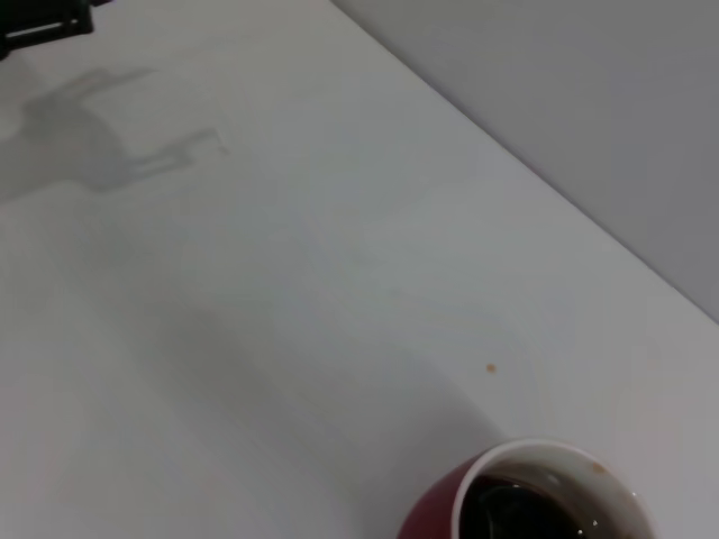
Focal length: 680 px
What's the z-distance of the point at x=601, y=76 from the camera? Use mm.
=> The estimated depth of the point at x=601, y=76 from the camera is 398 millimeters.
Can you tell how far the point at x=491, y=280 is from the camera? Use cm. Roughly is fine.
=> The distance between the lens and the point at x=491, y=280 is 42 centimeters.
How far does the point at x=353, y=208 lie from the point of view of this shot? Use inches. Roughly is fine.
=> In camera coordinates, the point at x=353, y=208 has a depth of 17 inches.
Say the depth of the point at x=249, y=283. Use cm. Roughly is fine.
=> The range from the camera to the point at x=249, y=283 is 38 centimeters.
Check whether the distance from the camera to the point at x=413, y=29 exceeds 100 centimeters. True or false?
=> False.
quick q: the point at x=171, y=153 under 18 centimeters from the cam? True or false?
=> False.
